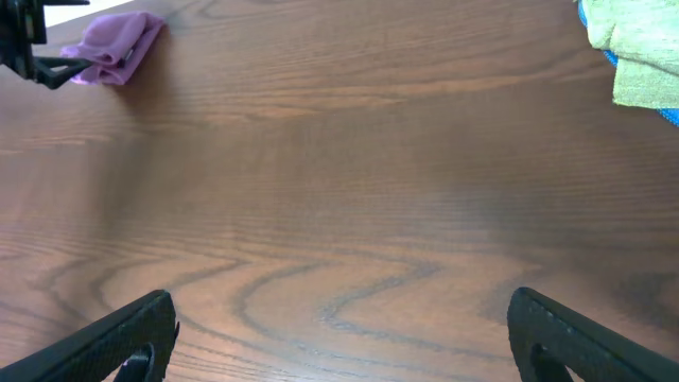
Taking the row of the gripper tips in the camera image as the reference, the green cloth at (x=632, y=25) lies above it.
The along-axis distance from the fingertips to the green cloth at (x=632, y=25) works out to 245 mm.
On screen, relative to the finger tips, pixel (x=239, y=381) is lower.
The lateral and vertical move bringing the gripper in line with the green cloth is 245 mm right and 77 mm up.
